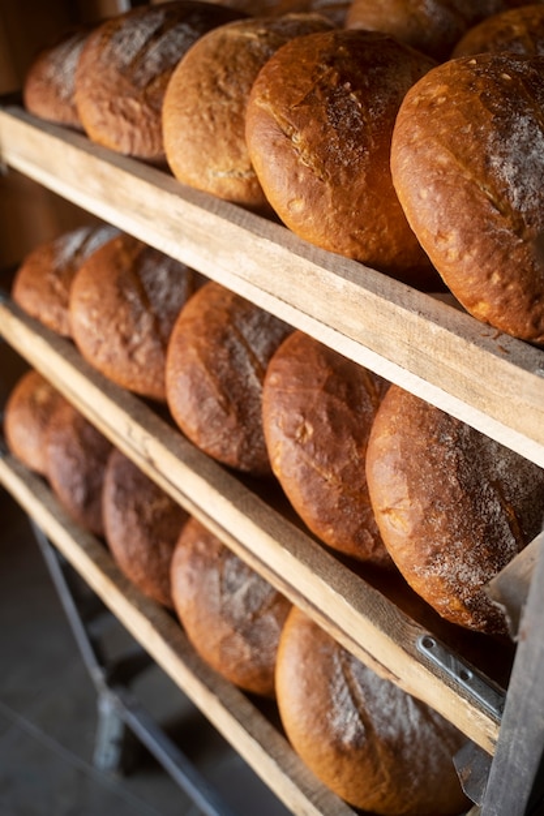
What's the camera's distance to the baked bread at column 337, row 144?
1.091 m

